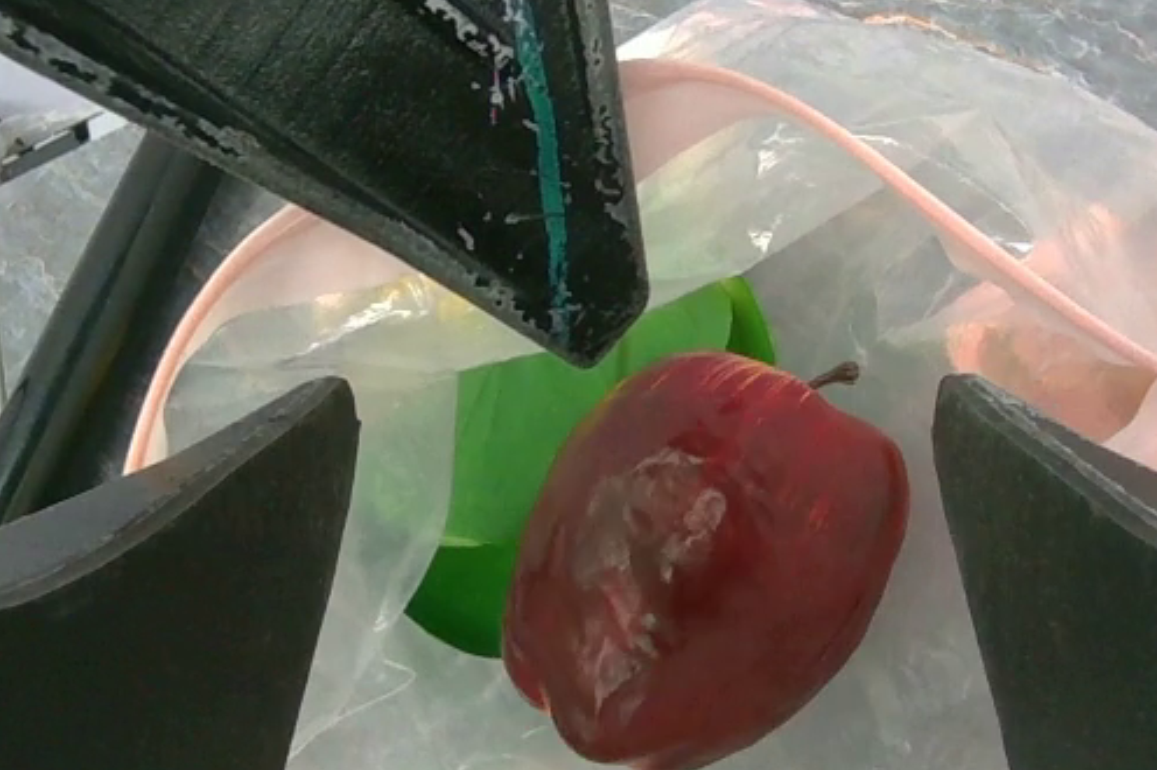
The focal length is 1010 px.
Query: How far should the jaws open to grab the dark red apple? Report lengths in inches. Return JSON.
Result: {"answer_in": 2.7}
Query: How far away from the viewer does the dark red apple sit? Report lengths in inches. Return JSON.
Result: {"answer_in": 7.0}
